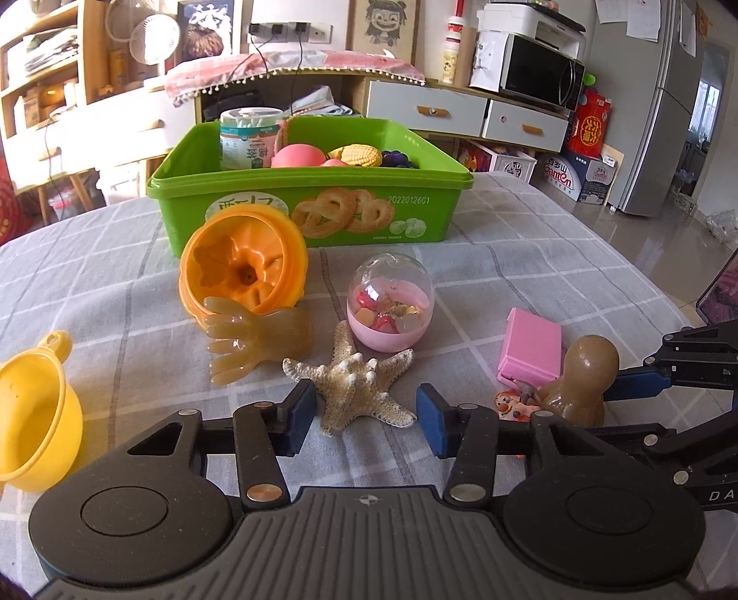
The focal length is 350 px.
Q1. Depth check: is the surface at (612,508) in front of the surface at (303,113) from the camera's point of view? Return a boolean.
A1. True

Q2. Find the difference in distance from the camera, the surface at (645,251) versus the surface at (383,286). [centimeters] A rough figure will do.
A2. 104 centimetres

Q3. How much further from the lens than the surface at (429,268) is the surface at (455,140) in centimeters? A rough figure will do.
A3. 119 centimetres

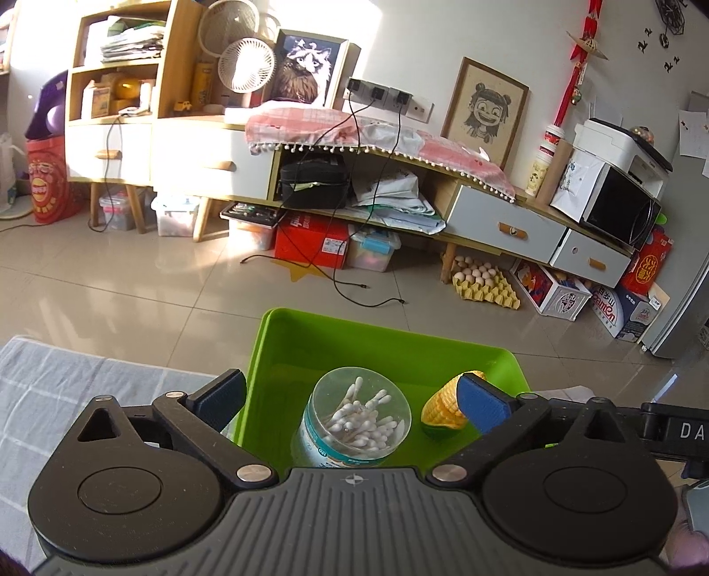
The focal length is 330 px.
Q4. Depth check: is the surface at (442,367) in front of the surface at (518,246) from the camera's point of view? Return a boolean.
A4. True

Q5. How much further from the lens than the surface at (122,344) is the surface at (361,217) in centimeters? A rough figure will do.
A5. 32 centimetres

